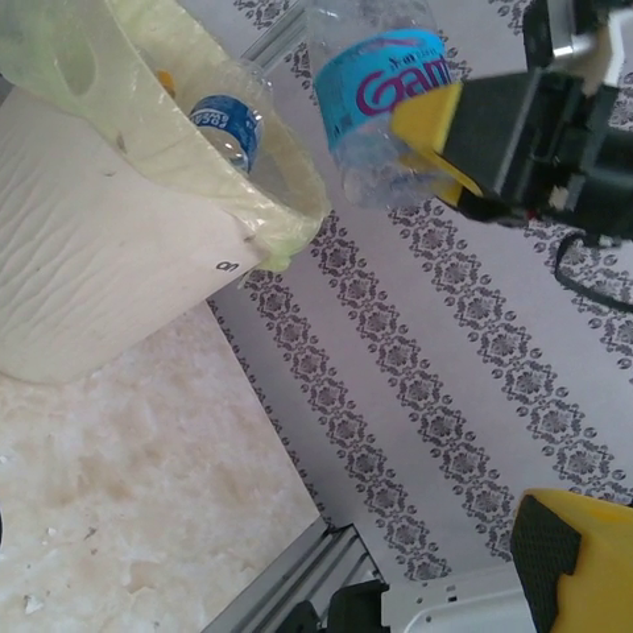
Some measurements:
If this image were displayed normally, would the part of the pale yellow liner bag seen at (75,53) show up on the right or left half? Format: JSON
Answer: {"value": "left"}
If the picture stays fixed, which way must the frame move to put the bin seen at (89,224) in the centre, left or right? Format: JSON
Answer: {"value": "left"}
